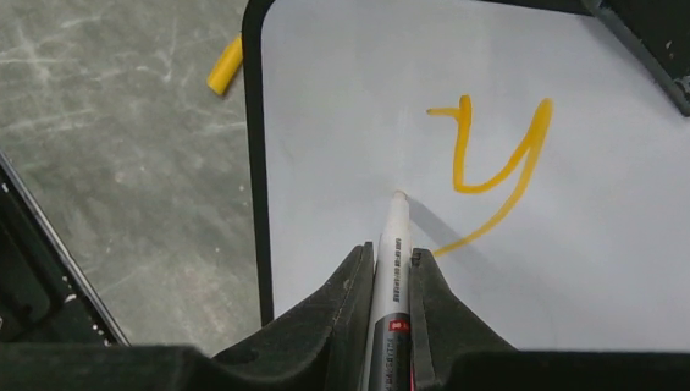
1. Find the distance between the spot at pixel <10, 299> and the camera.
Roughly 36.7 centimeters from the viewpoint.
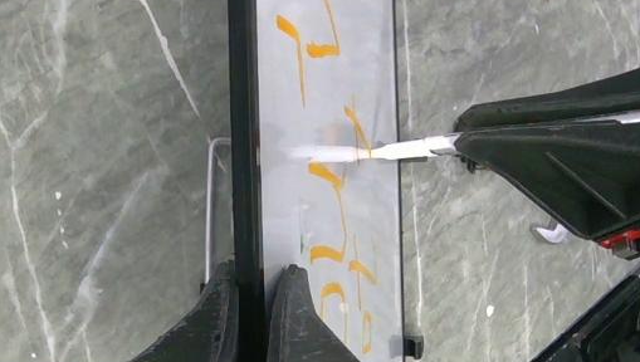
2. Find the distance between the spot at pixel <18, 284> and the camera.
Roughly 29.9 centimeters from the viewpoint.
